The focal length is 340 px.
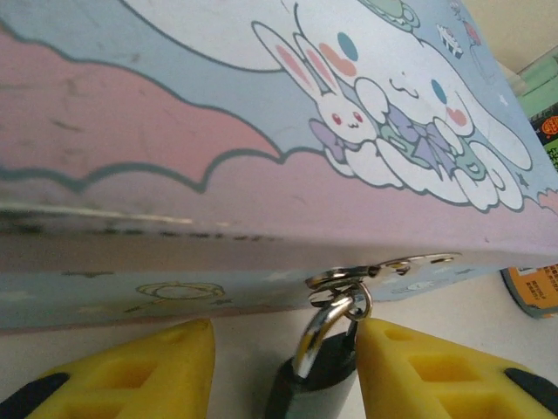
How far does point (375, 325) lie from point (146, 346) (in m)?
0.054

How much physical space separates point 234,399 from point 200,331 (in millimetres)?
33

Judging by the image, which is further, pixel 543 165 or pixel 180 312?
pixel 543 165

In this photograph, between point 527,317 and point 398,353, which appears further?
point 527,317

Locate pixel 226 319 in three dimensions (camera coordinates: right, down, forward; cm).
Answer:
(-1.7, 3.6, 11.1)

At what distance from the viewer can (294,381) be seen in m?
0.087

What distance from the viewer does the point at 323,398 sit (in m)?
0.088

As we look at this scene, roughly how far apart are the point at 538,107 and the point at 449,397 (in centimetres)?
40.1

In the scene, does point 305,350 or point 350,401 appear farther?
point 350,401

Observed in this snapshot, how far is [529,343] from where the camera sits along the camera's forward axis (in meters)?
0.210

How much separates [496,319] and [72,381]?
0.720ft

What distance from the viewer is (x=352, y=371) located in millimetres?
93

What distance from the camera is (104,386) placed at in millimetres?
64

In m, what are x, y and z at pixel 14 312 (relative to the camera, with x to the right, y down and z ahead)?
(-0.054, 0.021, 0.069)

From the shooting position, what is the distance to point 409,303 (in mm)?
164

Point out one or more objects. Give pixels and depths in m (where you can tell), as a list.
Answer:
- padlock (318, 378): 0.087 m
- tin (262, 175)

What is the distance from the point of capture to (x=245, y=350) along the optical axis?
11.0cm

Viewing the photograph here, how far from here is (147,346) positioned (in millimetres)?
75
